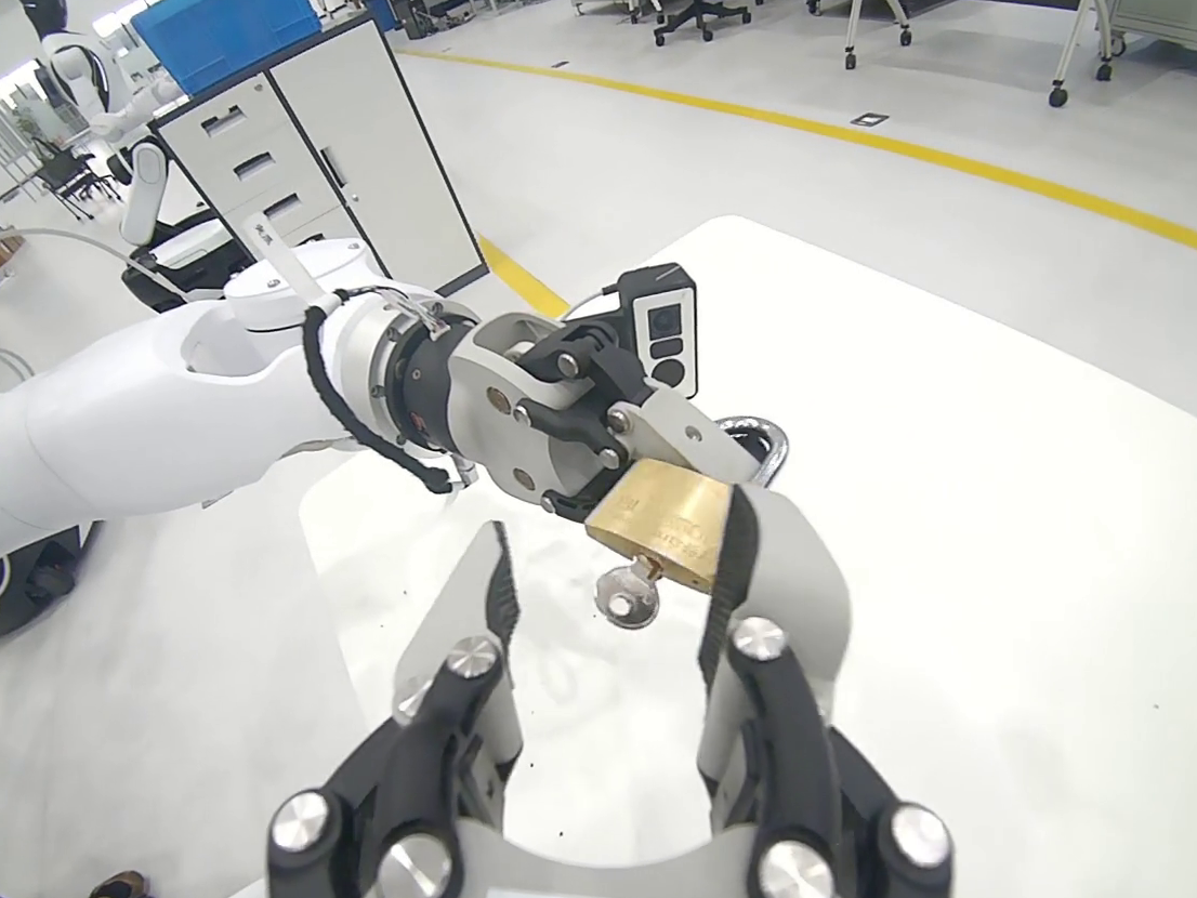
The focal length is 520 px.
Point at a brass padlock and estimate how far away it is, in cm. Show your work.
Pixel: (661, 518)
Edges: (646, 561), (682, 467)
Size in the image = √((682 − 646)² + (561 − 467)²) = 101 px
Actual size ≈ 3.2 cm
Depth = focal length × actual size / size in the image = 520 × 3.2 / 101 = 16.5 cm
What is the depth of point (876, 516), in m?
0.355
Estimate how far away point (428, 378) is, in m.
0.216
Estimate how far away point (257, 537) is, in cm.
164.4
